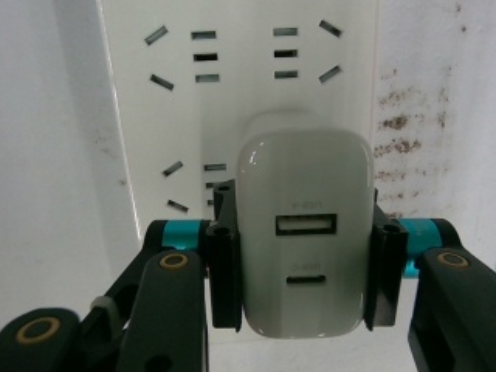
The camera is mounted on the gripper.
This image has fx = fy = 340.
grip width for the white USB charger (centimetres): 3
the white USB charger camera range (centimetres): 8
